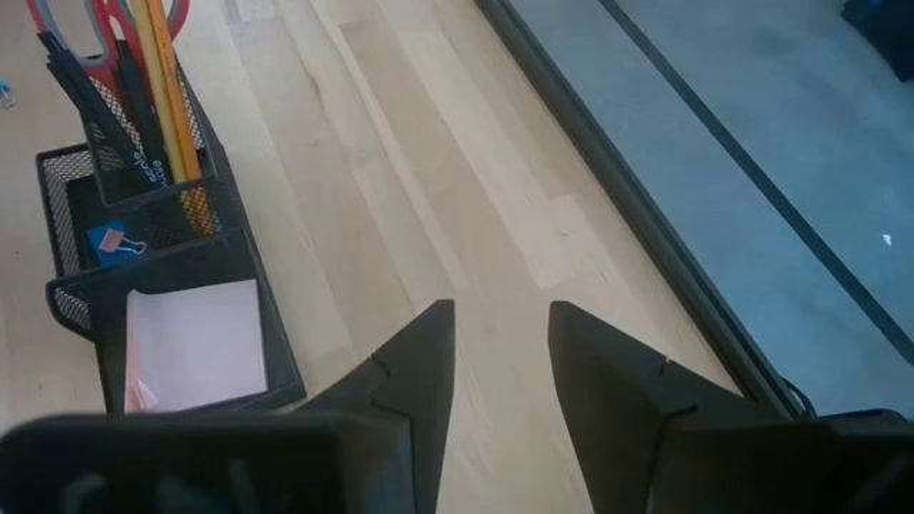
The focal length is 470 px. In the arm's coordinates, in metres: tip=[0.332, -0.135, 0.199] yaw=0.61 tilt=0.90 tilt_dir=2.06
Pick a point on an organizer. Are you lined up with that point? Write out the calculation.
Organizer: at (186, 219)
Going straight down, the gripper lands at: (426, 451)
Gap right in the picture ≈ -0.147 m
Gap up in the picture ≈ 0.114 m
Picture right, in the arm's axes = (cos(yaw), sin(yaw)) = (cos(0.61), sin(0.61)) = (0.820, 0.573)
Picture up, in the arm's axes = (-sin(yaw), cos(yaw)) = (-0.573, 0.820)
Move = gap right × picture right + gap up × picture up = -0.147 × (0.820, 0.573) + 0.114 × (-0.573, 0.820) = (-0.186, 0.009) m
Goal = tip + move = (0.332, -0.135) + (-0.186, 0.009) = (0.146, -0.126) m
Distance to move = √((-0.186)² + 0.009²) = 0.186 m
Lined up (within 0.02 m)? 0.186 ≥ 0.02, so no
